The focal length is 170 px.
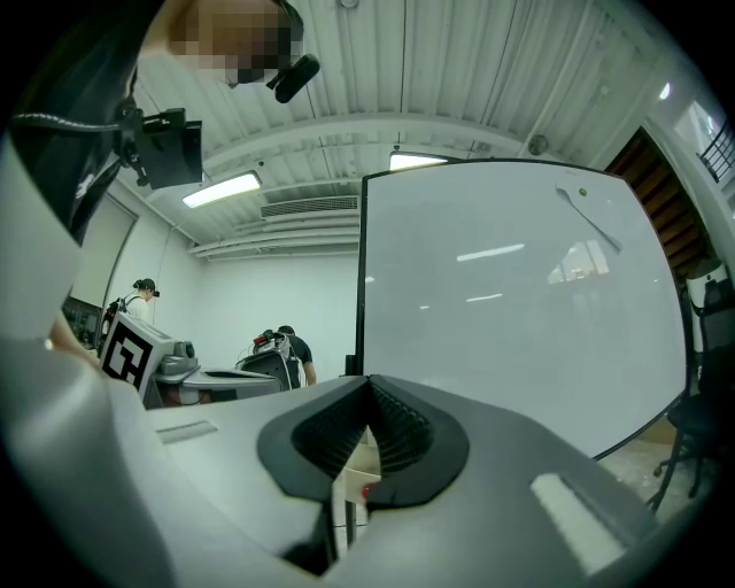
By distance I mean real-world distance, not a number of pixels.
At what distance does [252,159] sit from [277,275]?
1.865 metres

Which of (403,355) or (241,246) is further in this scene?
(241,246)

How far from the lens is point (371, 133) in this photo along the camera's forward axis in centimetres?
127.6

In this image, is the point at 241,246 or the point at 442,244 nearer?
the point at 442,244

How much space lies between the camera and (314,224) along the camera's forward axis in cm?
225.8

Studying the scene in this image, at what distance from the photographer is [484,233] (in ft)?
1.209

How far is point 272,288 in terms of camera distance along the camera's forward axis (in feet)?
9.058

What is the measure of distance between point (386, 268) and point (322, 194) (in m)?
2.119

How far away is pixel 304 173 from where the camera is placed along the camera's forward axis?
5.597ft

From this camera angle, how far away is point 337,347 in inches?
98.00

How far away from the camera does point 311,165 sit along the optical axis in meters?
1.612

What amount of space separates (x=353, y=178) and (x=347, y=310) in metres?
1.802

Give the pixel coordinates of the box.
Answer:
[355,464]

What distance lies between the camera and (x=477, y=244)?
36.7 cm

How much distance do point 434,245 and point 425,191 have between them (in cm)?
19.2

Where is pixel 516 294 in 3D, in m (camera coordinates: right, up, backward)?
(0.317, -0.007, -0.309)

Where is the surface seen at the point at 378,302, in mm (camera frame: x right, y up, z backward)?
(20, -26, -396)
